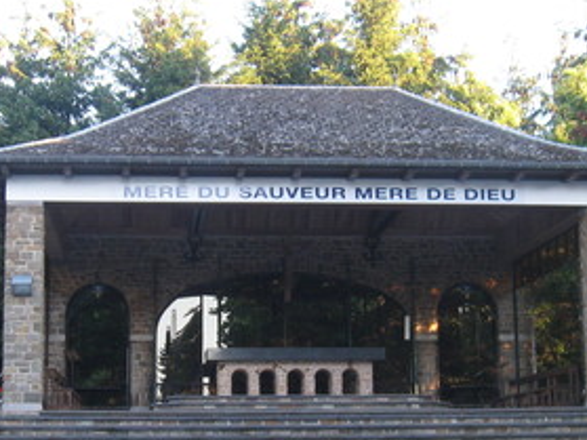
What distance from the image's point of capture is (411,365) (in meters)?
26.9

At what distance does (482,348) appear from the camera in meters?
27.3

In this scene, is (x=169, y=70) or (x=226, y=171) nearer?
(x=226, y=171)

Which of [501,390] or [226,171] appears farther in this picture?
[501,390]

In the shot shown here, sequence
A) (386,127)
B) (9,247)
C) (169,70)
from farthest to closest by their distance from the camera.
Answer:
(169,70)
(386,127)
(9,247)

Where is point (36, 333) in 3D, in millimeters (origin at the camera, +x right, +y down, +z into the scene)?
(-4395, 1944, 20137)

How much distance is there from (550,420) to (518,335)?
7.04m

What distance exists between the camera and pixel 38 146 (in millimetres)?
21620

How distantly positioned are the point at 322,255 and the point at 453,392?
4300mm

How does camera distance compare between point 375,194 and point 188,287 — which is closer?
point 375,194

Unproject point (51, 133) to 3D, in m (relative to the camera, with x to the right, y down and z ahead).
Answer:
(-7.29, -2.60, 35.63)

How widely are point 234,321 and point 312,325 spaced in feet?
5.91

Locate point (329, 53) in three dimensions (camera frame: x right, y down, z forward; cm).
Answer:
(117, -548, 3946)

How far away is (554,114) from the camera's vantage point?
1719 inches

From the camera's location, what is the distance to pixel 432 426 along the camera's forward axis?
19.4 meters

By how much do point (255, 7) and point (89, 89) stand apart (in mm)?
7052

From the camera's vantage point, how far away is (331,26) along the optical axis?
40850 millimetres

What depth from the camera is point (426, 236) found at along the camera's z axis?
2752 centimetres

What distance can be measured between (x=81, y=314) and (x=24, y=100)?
10568 millimetres

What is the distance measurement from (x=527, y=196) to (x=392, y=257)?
5.84 meters

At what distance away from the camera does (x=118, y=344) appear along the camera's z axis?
26.8 meters

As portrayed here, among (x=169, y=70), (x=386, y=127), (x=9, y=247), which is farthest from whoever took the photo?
(x=169, y=70)

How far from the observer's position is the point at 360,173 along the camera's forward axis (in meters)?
21.7
